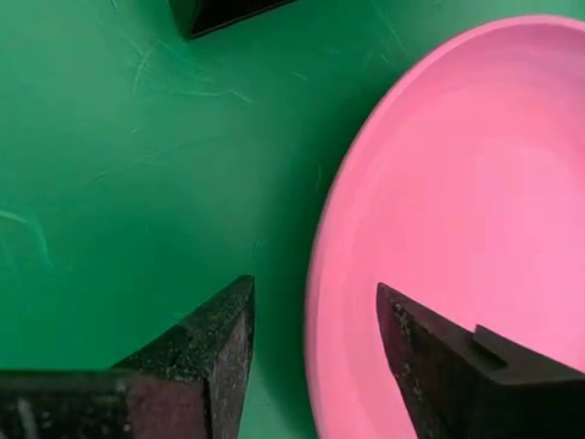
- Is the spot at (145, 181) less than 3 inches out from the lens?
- no
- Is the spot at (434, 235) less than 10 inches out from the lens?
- yes
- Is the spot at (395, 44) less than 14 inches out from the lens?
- yes
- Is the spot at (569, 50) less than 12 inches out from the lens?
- yes
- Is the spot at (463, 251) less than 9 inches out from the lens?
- yes
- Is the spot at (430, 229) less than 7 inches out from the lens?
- yes
